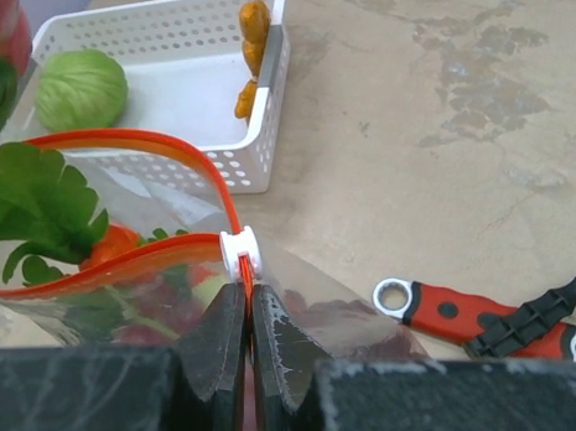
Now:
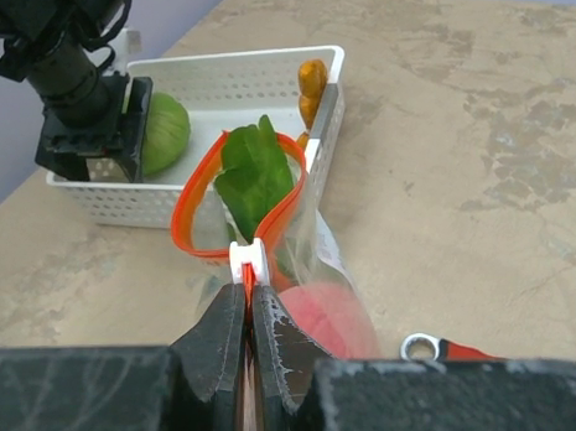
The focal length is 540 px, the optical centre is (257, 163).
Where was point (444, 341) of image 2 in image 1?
[415, 283]
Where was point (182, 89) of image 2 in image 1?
[113, 43]
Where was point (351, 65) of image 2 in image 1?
[292, 2]
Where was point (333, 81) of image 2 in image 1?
[277, 22]
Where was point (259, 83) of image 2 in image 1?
[197, 30]
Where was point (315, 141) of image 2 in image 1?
[264, 90]
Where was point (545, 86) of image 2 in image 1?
[493, 9]
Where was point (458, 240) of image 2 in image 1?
[420, 178]
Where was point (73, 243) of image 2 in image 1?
hidden
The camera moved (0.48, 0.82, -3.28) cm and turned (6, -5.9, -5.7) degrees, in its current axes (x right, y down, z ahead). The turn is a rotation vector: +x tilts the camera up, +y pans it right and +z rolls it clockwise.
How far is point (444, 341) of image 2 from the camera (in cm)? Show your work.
Same point in image 1: (415, 283)
Lens distortion: small
Corrected for the turn = (415, 283) rotated by (-6, 5.9, 5.7) degrees = (467, 369)
Shift in y = 369 - 341 = 28 px
Pixels from centre = 369 - 163 = 206 px
Depth = (focal length * move down - pixels from centre * move ahead) / shift = (540 * 0.82 - 206 * (-3.28)) / 28 = (442.8 - (-675.68)) / 28 = 1118.48 / 28 = 39.9 cm
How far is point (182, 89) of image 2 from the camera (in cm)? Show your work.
Same point in image 1: (113, 43)
Lens distortion: small
Corrected for the turn = (113, 43) rotated by (-6, 5.9, 5.7) degrees = (182, 93)
Shift in y = 93 - 89 = 4 px, too small to triangulate
Estimated depth: about 69.8 cm
